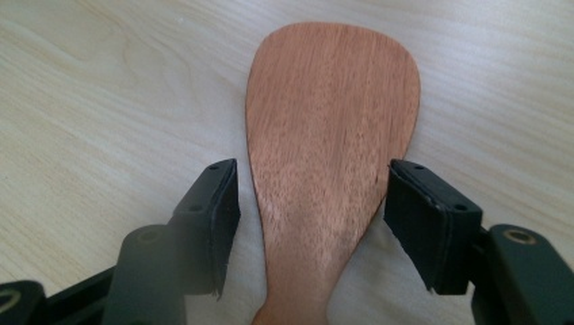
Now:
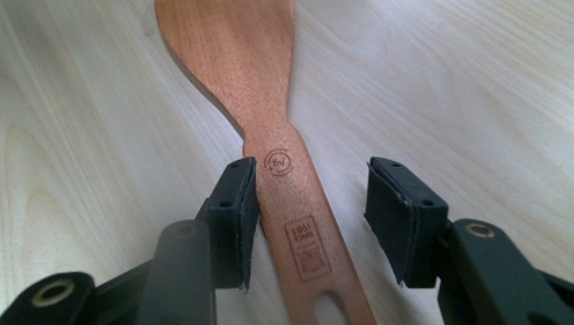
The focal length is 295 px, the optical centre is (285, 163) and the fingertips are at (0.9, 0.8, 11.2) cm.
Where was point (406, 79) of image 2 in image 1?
[146, 84]
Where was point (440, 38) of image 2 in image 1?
[179, 35]
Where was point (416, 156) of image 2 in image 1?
[157, 160]
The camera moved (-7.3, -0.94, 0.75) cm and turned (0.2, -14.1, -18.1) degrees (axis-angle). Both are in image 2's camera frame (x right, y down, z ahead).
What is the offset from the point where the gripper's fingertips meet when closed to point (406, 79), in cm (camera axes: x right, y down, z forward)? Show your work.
Match in image 1: (146, 84)
Lens distortion: small
With the camera's turn undone = (146, 84) rotated by (-0.2, 14.1, 18.1) degrees = (254, 65)
Shift in x = 254 - 406 = -152 px
Pixels from centre = 254 - 285 = -31 px
Depth = (focal length * move right - pixels from centre * move ahead) / shift = (295 * (-7.3) - (-31) * 0.75) / (-152) = (-2153.5 - (-23.25)) / (-152) = -2130.25 / (-152) = 14.0 cm
Right of the camera = (x - centre x) * depth / focal length = (406 - 285) * 14.0 / 295 = 5.7 cm
Down from the camera = (y - centre y) * depth / focal length = (79 - 163) * 14.0 / 295 = -4.0 cm
Offset = (right, down, depth) - fingertips = (5.7, -4.0, 14.0) - (0.9, 0.8, 11.2) = (4.8, -4.8, 2.8) cm
Between the fingers? no
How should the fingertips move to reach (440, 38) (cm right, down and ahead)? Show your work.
Match in image 1: (179, 35)
Lens distortion: small
With the camera's turn undone = (179, 35) rotated by (-0.2, 14.1, 18.1) degrees = (297, 27)
Shift in x = 297 - 440 = -143 px
Pixels from centre = 297 - 285 = 12 px
Depth = (focal length * move right - pixels from centre * move ahead) / shift = (295 * (-7.3) - 12 * 0.75) / (-143) = (-2153.5 - 9) / (-143) = -2162.5 / (-143) = 15.1 cm
Right of the camera = (x - centre x) * depth / focal length = (440 - 285) * 15.1 / 295 = 7.9 cm
Down from the camera = (y - centre y) * depth / focal length = (38 - 163) * 15.1 / 295 = -6.4 cm
Offset = (right, down, depth) - fingertips = (7.9, -6.4, 15.1) - (0.9, 0.8, 11.2) = (7.0, -7.2, 3.9) cm
Between the fingers? no
